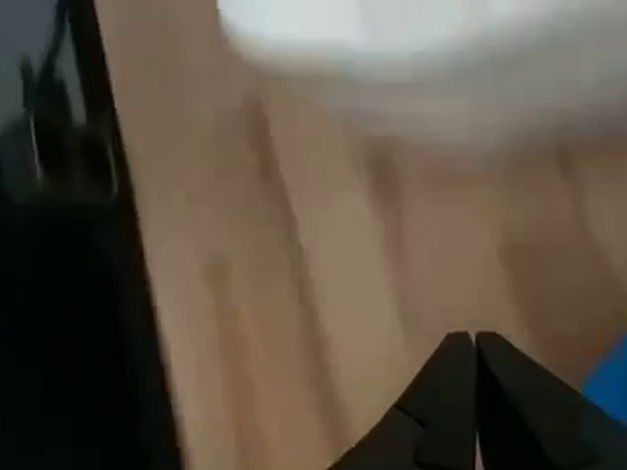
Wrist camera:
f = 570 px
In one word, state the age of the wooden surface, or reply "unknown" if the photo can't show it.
Unknown

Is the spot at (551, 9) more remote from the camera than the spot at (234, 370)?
no

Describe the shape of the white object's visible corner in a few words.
Smoothly rounded

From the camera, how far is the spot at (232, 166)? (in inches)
12.5 inches

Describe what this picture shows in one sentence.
A blurry close-up shows a light wood-grain surface with a white object at the top, dark gripper fingers at the bottom, a bit of blue at the right edge and a dark area on the left.

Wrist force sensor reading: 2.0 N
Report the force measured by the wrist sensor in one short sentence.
The wrist sensor measures a force of 2.0 N.

